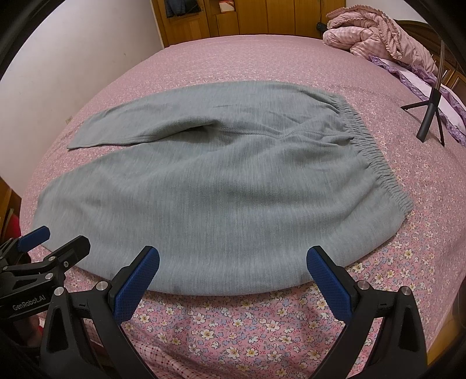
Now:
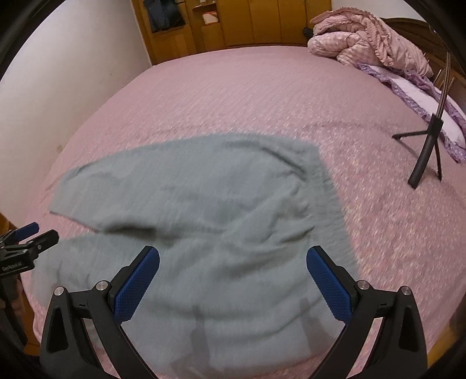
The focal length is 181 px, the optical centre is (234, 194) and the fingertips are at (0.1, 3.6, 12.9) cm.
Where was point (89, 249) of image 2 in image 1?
[122, 161]
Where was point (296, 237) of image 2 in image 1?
[342, 140]
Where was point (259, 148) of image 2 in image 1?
[298, 90]
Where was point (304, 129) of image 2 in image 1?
[330, 87]
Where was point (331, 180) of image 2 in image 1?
[358, 116]
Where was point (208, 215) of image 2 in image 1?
[265, 121]
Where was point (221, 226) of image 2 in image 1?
[278, 130]
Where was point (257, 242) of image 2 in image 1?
[313, 139]
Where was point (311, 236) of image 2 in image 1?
[352, 143]
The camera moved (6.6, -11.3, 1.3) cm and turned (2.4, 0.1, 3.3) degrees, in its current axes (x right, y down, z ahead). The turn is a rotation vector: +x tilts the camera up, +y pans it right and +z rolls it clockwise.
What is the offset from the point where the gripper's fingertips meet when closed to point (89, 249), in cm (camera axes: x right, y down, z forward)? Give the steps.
In image 1: (122, 161)
Lens distortion: too large to triangulate
Estimated depth ≈ 20.1 cm
Right of the camera ≈ -22.5 cm
Down from the camera ≈ 8.4 cm
Offset = (right, down, depth) - fingertips = (-22.5, 8.4, 20.1) - (0.1, 3.6, 12.9) = (-22.6, 4.8, 7.2) cm
If I closed now, would that point be between the fingertips? no
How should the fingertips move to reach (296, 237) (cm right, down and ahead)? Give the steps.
In image 1: (342, 140)
Lens distortion: too large to triangulate
Estimated depth ≈ 18.6 cm
Right of the camera ≈ 6.8 cm
Down from the camera ≈ 4.6 cm
Offset = (right, down, depth) - fingertips = (6.8, 4.6, 18.6) - (0.1, 3.6, 12.9) = (6.7, 1.0, 5.7) cm
If I closed now, would that point be between the fingertips? no
